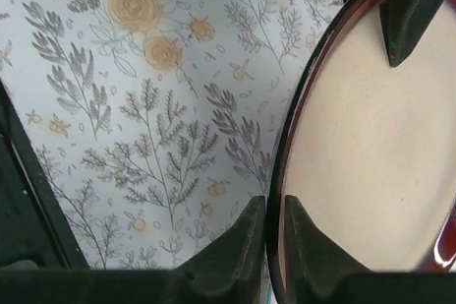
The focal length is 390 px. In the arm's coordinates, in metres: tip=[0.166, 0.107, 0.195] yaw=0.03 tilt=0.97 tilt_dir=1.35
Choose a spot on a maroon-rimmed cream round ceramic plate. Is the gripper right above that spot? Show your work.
Maroon-rimmed cream round ceramic plate: pixel (387, 151)
Where the gripper would land: (275, 205)
Gap right in the image ≈ 0.072 m
Gap up in the image ≈ 0.025 m
Image right, in the arm's axes = (cos(yaw), sin(yaw)) = (cos(0.03), sin(0.03)) = (1.000, 0.030)
Image up, in the arm's axes = (-sin(yaw), cos(yaw)) = (-0.030, 1.000)
Move = gap right × image right + gap up × image up = 0.072 × (1.000, 0.030) + 0.025 × (-0.030, 1.000) = (0.071, 0.027) m
Target = tip + move = (0.166, 0.107) + (0.071, 0.027) = (0.237, 0.134) m
Length of the move = √(0.071² + 0.027²) = 0.076 m
Lined up (within 0.02 m)? 0.076 ≥ 0.02, so no
